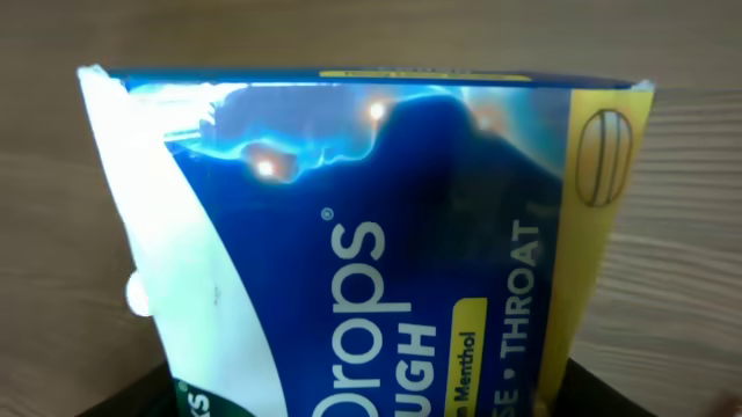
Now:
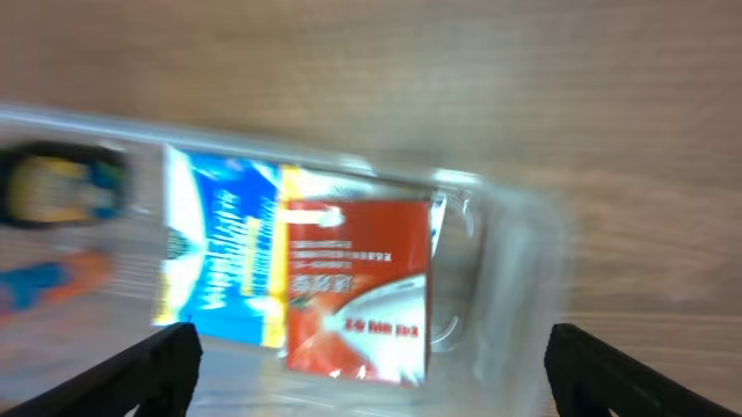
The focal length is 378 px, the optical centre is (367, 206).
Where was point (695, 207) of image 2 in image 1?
out of view
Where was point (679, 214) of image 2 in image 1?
[734, 278]
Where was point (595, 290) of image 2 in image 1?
[652, 335]
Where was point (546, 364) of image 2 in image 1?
on the gripper
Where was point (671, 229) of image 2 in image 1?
[726, 291]
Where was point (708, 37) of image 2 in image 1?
out of view
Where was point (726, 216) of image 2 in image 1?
out of view
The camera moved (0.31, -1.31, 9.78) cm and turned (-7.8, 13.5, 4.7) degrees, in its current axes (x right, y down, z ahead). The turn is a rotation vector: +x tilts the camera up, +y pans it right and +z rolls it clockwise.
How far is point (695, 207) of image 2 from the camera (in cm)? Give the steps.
In image 1: out of view, so can't triangulate
Estimated depth ≈ 23.0 cm
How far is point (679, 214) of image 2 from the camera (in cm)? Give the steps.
In image 1: (734, 278)
Lens distortion: small
With the camera's turn undone = (734, 278) rotated by (7.8, -13.5, -4.7) degrees = (590, 196)
Shift in x = 590 - 679 = -89 px
Pixels from centre = 590 - 367 = 223 px
Depth = (focal length * move right - pixels from centre * move ahead) / shift = (378 * 0.31 - 223 * 9.78) / (-89) = (117.18 - 2180.94) / (-89) = -2063.76 / (-89) = 23.2 cm
